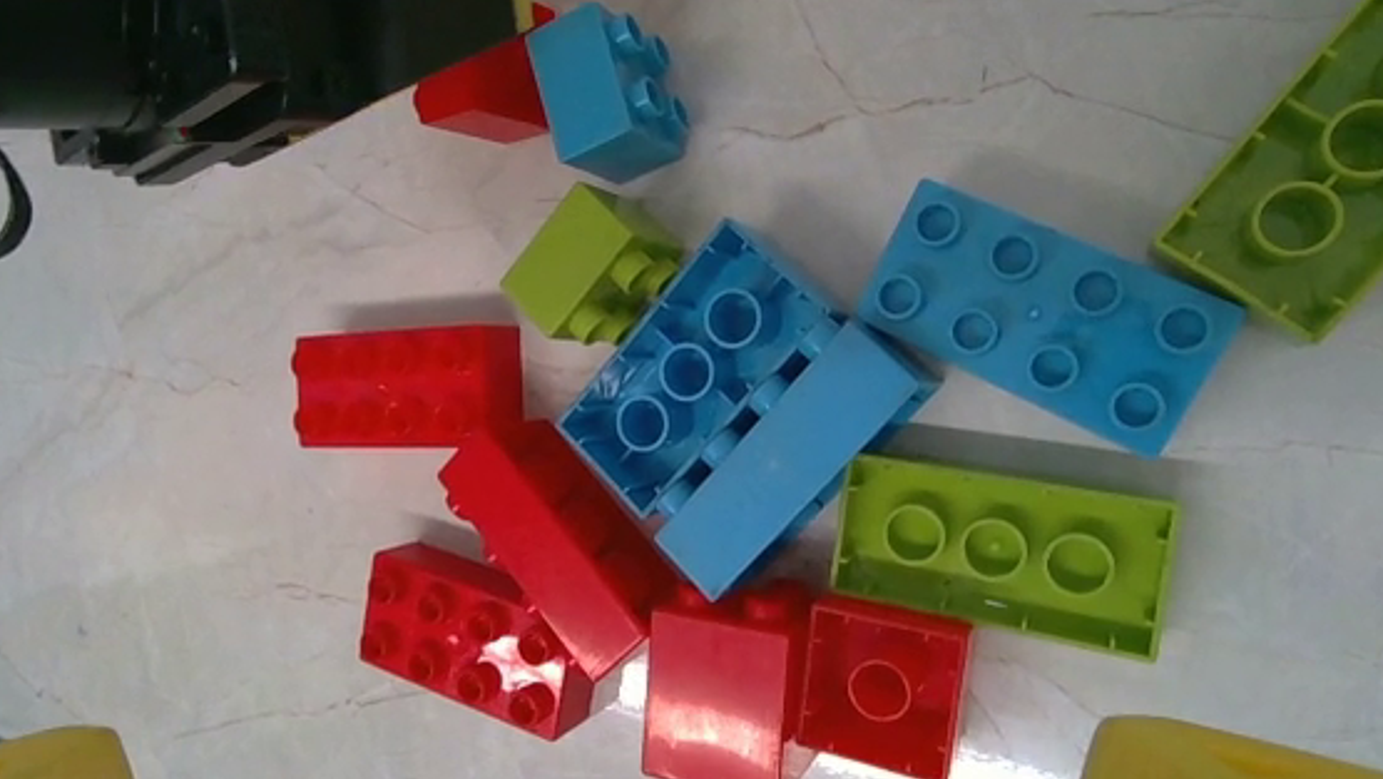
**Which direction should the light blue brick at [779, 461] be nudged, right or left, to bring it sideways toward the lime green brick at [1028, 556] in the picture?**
right

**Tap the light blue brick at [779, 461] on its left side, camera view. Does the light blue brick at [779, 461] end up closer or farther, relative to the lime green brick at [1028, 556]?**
closer

